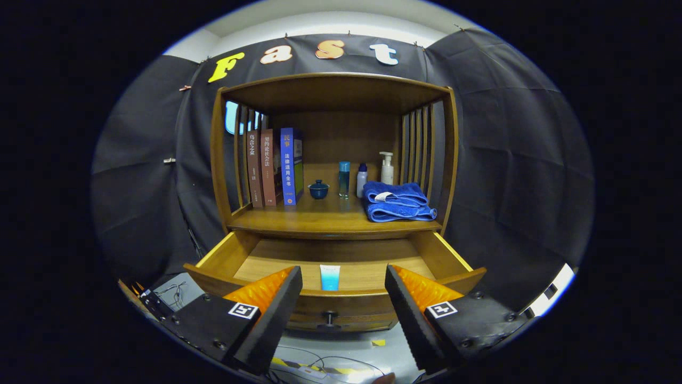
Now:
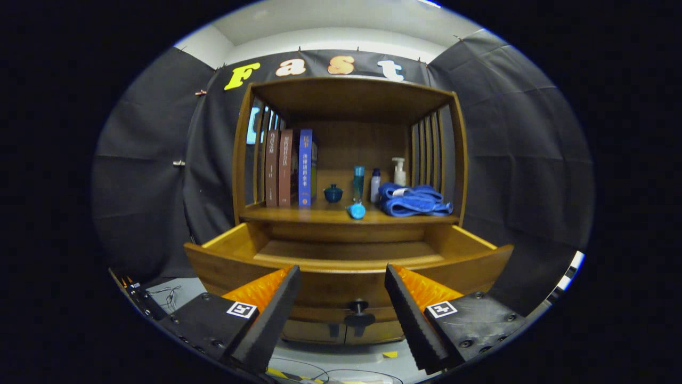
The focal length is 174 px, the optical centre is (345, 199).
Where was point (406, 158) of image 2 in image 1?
[395, 150]
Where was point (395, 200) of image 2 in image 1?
[376, 205]
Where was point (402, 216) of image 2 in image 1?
[384, 221]
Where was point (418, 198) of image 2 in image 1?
[401, 203]
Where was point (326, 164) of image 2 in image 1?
[312, 157]
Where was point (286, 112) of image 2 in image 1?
[267, 106]
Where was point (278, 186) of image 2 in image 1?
[262, 187]
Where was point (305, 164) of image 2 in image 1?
[287, 164]
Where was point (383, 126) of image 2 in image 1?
[372, 116]
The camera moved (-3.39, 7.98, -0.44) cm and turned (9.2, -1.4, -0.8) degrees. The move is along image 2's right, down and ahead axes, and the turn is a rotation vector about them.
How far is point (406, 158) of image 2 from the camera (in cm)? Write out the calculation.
In image 1: (395, 150)
Lens distortion: too large to triangulate
Estimated depth ≈ 67.2 cm
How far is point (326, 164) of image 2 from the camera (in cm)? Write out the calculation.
In image 1: (312, 157)
Lens distortion: too large to triangulate
Estimated depth ≈ 67.5 cm
